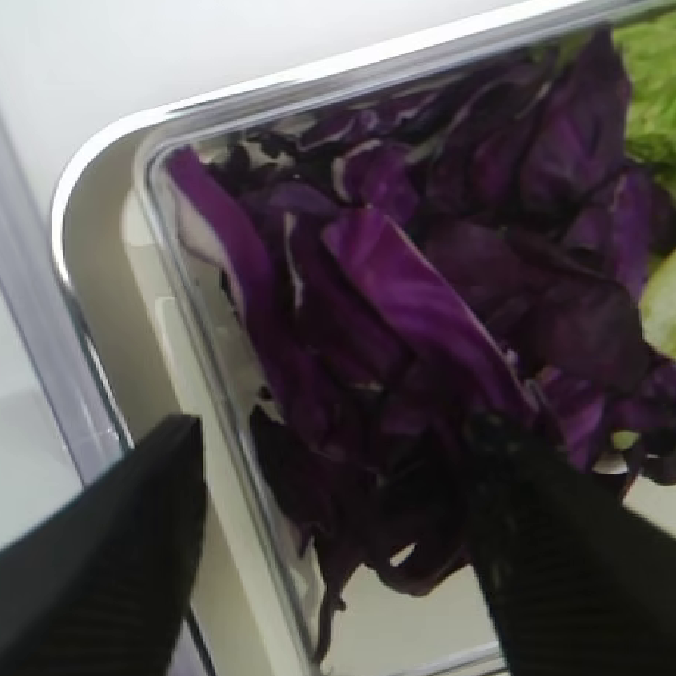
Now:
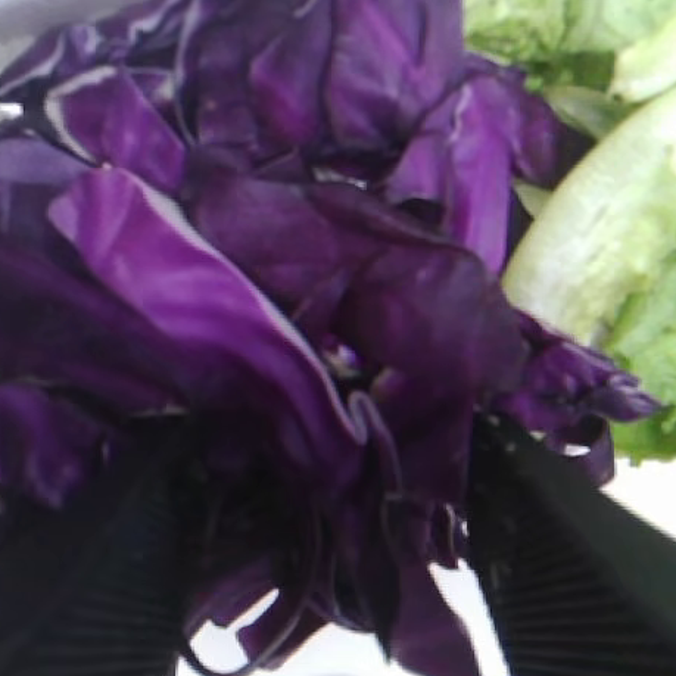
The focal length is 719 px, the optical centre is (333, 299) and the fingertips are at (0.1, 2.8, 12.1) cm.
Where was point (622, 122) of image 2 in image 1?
out of view
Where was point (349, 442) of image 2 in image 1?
[526, 410]
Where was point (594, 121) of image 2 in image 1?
out of view
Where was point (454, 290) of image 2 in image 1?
[606, 313]
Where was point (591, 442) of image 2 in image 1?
[664, 454]
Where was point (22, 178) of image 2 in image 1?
[307, 209]
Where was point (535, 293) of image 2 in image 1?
[648, 327]
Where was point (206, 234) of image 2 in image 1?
[431, 259]
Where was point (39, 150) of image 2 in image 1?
[306, 191]
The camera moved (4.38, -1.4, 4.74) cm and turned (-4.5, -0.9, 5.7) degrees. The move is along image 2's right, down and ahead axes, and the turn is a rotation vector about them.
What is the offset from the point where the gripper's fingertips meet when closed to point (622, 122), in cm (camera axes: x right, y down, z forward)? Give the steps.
In image 1: out of view, so can't triangulate
Depth ~ 12.1 cm
Right of the camera = (x - centre x) * depth / focal length = (622 - 333) * 12.1 / 719 = 4.9 cm
Down from the camera = (y - centre y) * depth / focal length = (122 - 299) * 12.1 / 719 = -3.0 cm
Offset = (right, down, depth) - fingertips = (4.9, -3.0, 12.1) - (0.1, 2.8, 12.1) = (4.8, -5.8, 0.0) cm
Between the fingers? no
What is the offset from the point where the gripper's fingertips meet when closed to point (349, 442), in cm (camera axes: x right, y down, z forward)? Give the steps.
In image 1: (526, 410)
Lens distortion: small
Corrected for the turn = (526, 410) rotated by (4.5, 0.9, -5.7) degrees = (544, 333)
Disparity in x = 544 - 349 = 195 px
Pixels from centre = 544 - 333 = 211 px
Depth = (focal length * move right - pixels from centre * move ahead) / disparity = (719 * 4.38 - 211 * 4.74) / 195 = (3149.22 - 1000.14) / 195 = 2149.08 / 195 = 11.0 cm
Right of the camera = (x - centre x) * depth / focal length = (349 - 333) * 11.0 / 719 = 0.2 cm
Down from the camera = (y - centre y) * depth / focal length = (442 - 299) * 11.0 / 719 = 2.2 cm
Offset = (right, down, depth) - fingertips = (0.2, 2.2, 11.0) - (0.1, 2.8, 12.1) = (0.1, -0.6, -1.1) cm
Between the fingers? yes
